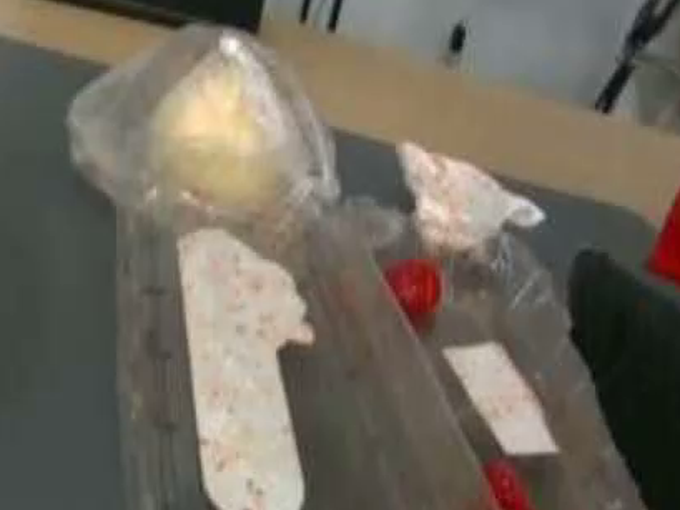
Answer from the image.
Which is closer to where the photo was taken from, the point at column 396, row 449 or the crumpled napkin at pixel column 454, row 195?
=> point at column 396, row 449
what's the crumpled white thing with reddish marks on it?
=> it looks like a scrunched-up piece of paper or a napkin, but it's too blurry to be sure.
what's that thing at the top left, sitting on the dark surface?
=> it looks like something pale and rounded inside a clear plastic covering.
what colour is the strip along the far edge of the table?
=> it's a light tan colour.
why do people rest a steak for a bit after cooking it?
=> so it keeps more of its juices
